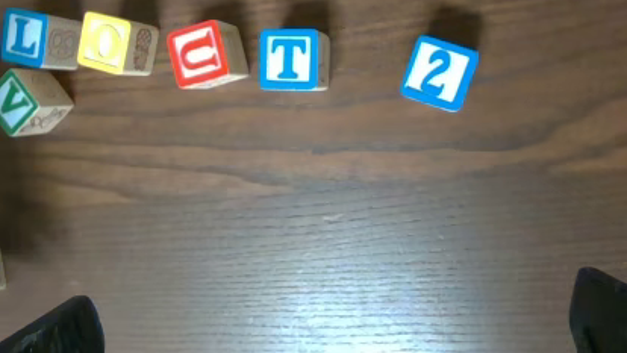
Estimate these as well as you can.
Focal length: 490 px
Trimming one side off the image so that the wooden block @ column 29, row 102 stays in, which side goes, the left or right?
Right
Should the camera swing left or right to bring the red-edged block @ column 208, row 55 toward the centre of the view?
Left
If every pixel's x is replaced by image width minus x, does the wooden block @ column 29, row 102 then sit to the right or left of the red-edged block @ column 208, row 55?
Right
